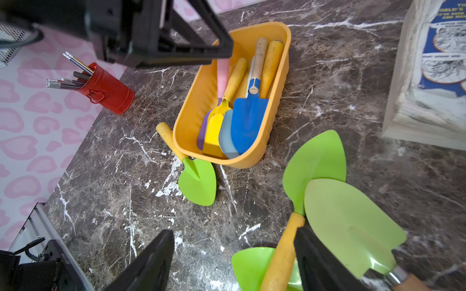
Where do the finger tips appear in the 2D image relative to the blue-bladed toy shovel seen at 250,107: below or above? below
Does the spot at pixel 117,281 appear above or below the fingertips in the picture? below
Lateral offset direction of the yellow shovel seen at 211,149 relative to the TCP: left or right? left
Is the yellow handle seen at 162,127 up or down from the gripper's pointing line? down
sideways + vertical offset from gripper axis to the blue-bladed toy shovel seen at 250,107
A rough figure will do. 3 cm to the right, then 2 cm up
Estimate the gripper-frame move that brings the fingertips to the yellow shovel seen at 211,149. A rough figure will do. 4 cm to the left, then 5 cm down, then 20 cm forward
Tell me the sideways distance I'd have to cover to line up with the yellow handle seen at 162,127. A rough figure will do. 15 cm to the left
